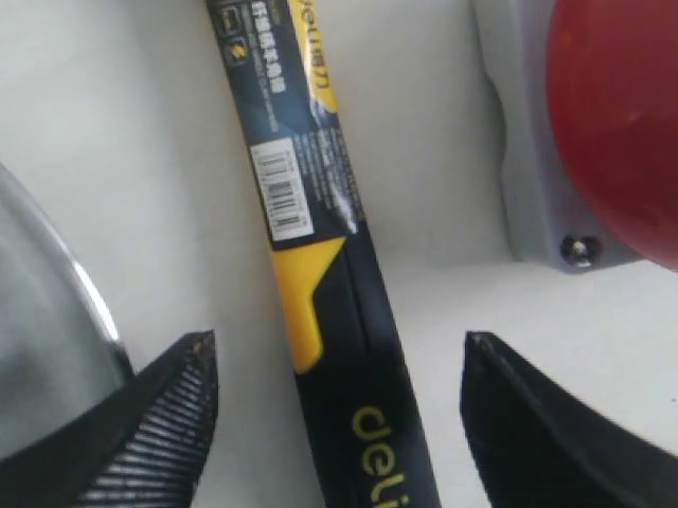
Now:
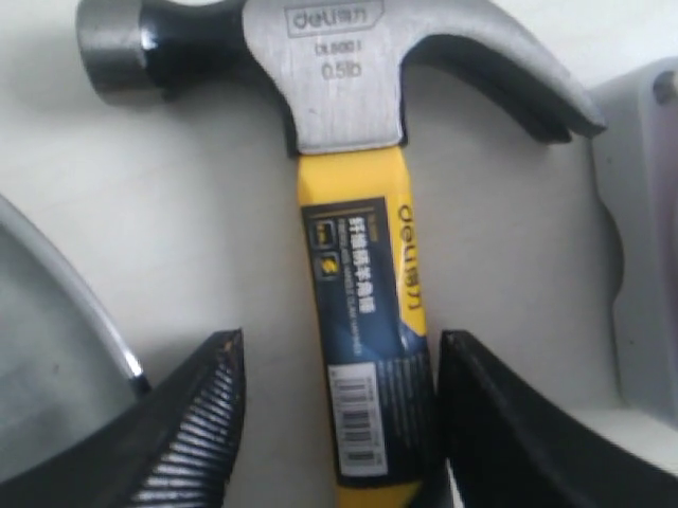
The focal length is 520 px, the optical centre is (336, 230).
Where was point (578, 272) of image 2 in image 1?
[470, 143]
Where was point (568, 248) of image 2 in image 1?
[460, 121]
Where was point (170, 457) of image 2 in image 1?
on the gripper
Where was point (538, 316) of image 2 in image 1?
[436, 186]
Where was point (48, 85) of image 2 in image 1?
out of view
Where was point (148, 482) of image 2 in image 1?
on the gripper
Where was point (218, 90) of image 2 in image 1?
out of view
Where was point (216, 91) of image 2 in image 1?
out of view
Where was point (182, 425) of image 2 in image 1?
on the gripper
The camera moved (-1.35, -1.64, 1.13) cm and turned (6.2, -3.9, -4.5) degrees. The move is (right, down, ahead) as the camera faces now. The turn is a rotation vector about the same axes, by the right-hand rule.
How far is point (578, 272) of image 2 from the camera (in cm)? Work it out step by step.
Match in image 1: (470, 143)
Lens distortion: small
Corrected for the turn = (470, 143) rotated by (-6.2, 3.9, 4.5) degrees = (511, 211)
Shift in x = 511 − 578 = -67 px
Pixels from centre = 511 − 336 = 175 px
Depth = (focal length × move right − pixels from centre × move ahead) ÷ shift = (520 × (-1.35) − 175 × 1.13) ÷ (-67) = (-702 − 197.75) ÷ (-67) = -899.75 ÷ (-67) = 13.4 cm
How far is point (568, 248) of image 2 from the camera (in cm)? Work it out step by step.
Match in image 1: (460, 121)
Lens distortion: small
Corrected for the turn = (460, 121) rotated by (-6.2, 3.9, 4.5) degrees = (502, 189)
Shift in x = 502 − 568 = -66 px
Pixels from centre = 502 − 336 = 166 px
Depth = (focal length × move right − pixels from centre × move ahead) ÷ shift = (520 × (-1.35) − 166 × 1.13) ÷ (-66) = (-702 − 187.58) ÷ (-66) = -889.58 ÷ (-66) = 13.5 cm
